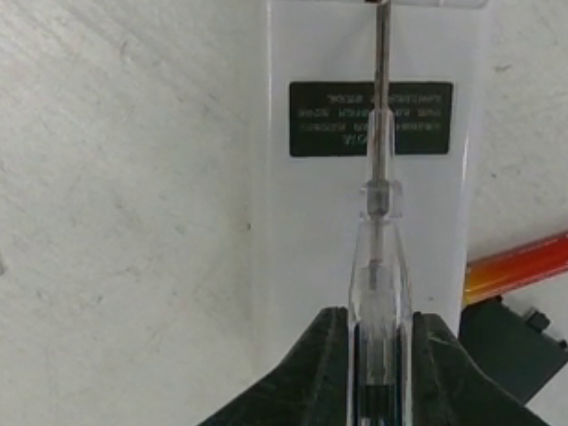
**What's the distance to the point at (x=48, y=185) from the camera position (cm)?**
~18.6 cm

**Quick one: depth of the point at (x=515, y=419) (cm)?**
~8.6 cm

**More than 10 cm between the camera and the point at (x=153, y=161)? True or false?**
True

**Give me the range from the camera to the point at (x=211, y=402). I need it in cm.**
~21.5 cm

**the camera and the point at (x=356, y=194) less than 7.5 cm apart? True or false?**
False

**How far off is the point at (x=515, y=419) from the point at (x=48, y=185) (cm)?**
~13.5 cm

